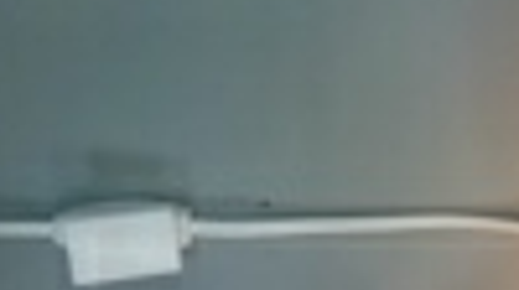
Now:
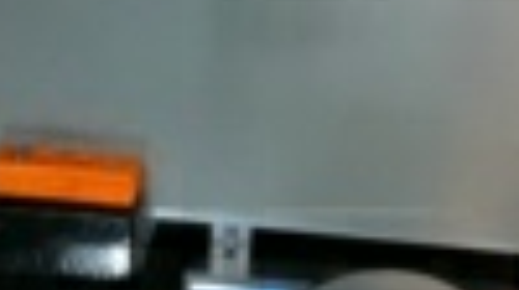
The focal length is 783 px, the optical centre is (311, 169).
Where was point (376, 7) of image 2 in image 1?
[202, 267]
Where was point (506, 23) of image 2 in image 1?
[309, 270]
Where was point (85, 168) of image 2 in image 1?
out of view
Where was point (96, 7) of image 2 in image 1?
out of view
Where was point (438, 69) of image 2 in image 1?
out of view
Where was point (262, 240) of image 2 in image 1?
out of view
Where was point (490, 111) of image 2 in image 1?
out of view
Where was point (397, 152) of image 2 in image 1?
out of view
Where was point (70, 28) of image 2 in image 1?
out of view
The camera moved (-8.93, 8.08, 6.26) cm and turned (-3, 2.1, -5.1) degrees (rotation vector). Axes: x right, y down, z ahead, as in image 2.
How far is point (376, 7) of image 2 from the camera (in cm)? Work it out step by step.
Same point in image 1: (202, 267)
Lens distortion: small
With the camera's turn undone = (202, 267) rotated by (3, -2.1, 5.1) degrees = (167, 215)
Parallax in x = 167 - 376 = -209 px
Pixels from centre = 167 - 311 = -144 px
Depth = (focal length * move right - pixels from centre * move ahead) / parallax = (783 * (-8.93) - (-144) * 6.26) / (-209) = (-6992.19 - (-901.44)) / (-209) = -6090.75 / (-209) = 29.1 cm
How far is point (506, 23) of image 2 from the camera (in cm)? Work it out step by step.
Same point in image 1: (309, 270)
Lens distortion: small
With the camera's turn undone = (309, 270) rotated by (3, -2.1, 5.1) degrees = (273, 227)
Parallax in x = 273 - 506 = -233 px
Pixels from centre = 273 - 311 = -38 px
Depth = (focal length * move right - pixels from centre * move ahead) / parallax = (783 * (-8.93) - (-38) * 6.26) / (-233) = (-6992.19 - (-237.88)) / (-233) = -6754.31 / (-233) = 29.0 cm
